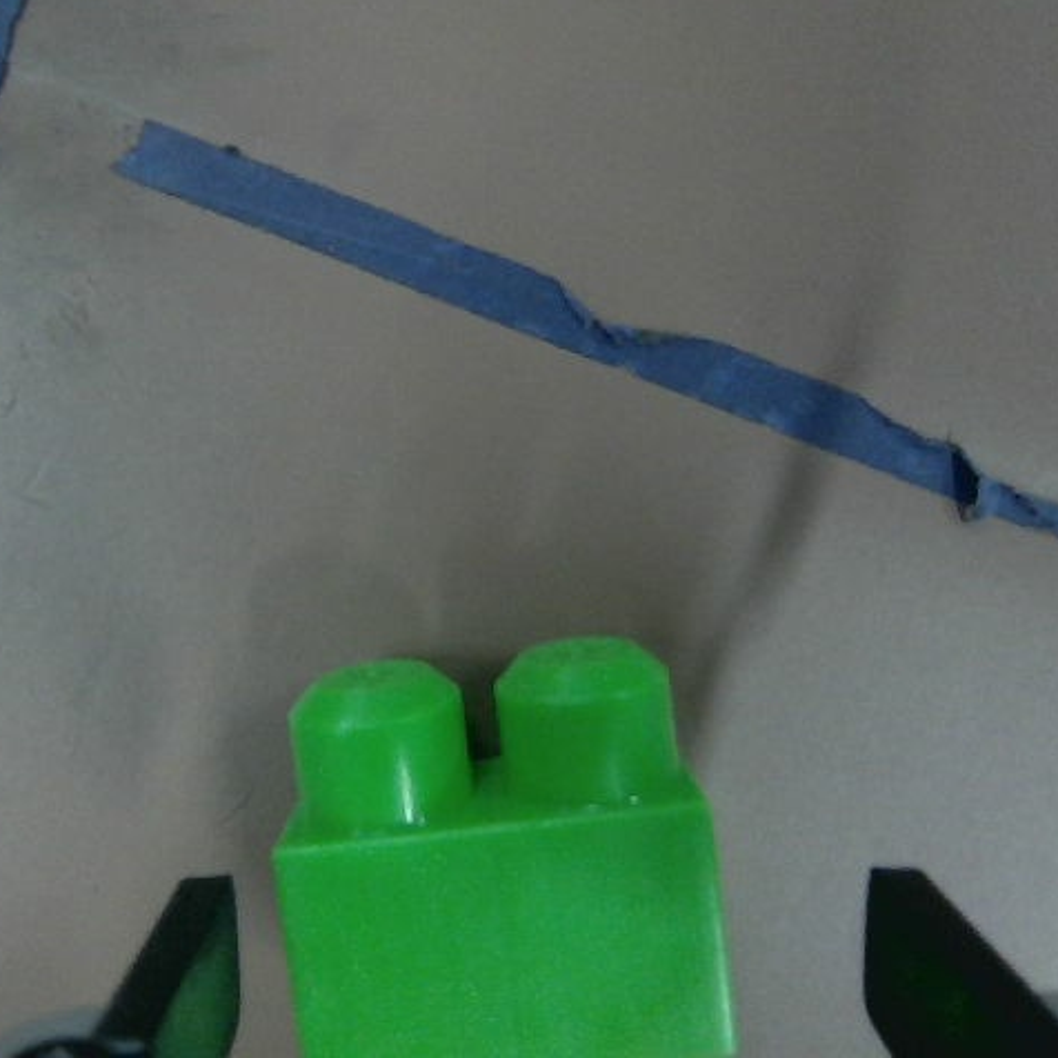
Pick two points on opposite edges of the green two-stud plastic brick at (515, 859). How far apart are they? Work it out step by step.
Actual size ≈ 6.1 cm
Endpoints: (278, 882), (712, 841)
Size in pixels = √((712 − 278)² + (882 − 841)²) = 436 px
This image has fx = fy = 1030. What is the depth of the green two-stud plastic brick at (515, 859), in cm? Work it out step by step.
Depth = focal length × actual size / size in pixels = 1030 × 6.1 / 436 = 14.4 cm
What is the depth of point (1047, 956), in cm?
17.4
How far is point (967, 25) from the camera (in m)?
0.160
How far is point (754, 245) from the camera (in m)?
0.164
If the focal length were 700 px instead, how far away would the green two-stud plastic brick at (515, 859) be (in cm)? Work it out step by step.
Depth = focal length × actual size / size in pixels = 700 × 6.1 / 436 = 9.8 cm
